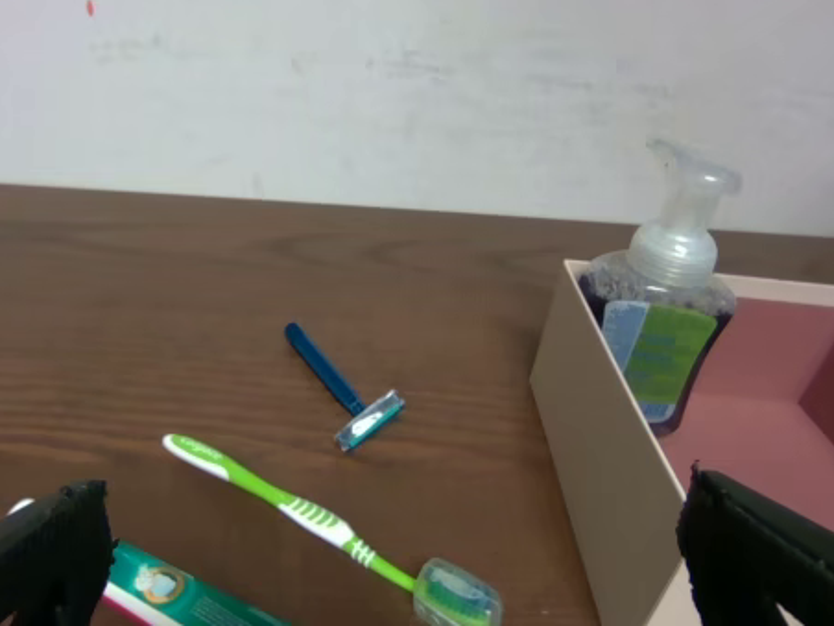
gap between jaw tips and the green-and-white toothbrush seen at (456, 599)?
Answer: 17.2 cm
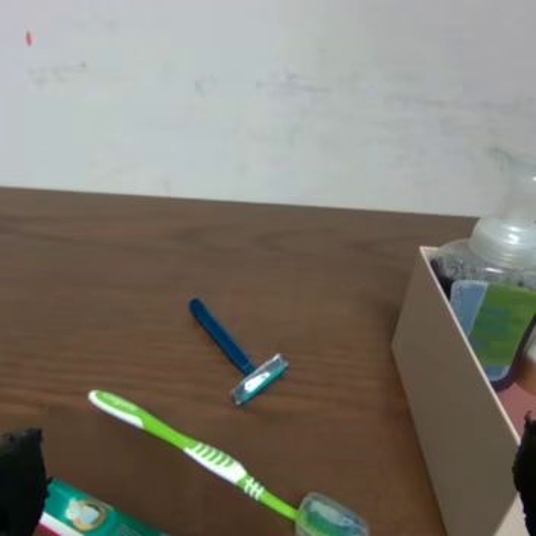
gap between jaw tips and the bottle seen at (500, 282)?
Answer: 25.5 cm
